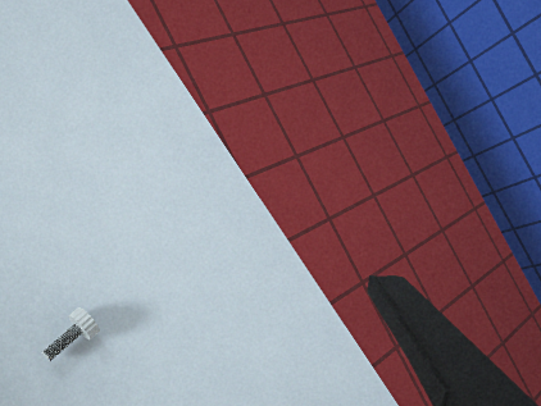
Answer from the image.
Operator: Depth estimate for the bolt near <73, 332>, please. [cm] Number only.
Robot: 19.3
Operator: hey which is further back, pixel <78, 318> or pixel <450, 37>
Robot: pixel <450, 37>
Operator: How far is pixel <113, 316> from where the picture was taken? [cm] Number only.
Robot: 21.3
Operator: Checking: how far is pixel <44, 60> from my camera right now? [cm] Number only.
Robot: 23.7
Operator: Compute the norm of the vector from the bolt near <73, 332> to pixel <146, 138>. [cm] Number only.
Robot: 11.0
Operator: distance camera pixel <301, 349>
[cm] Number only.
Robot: 26.1
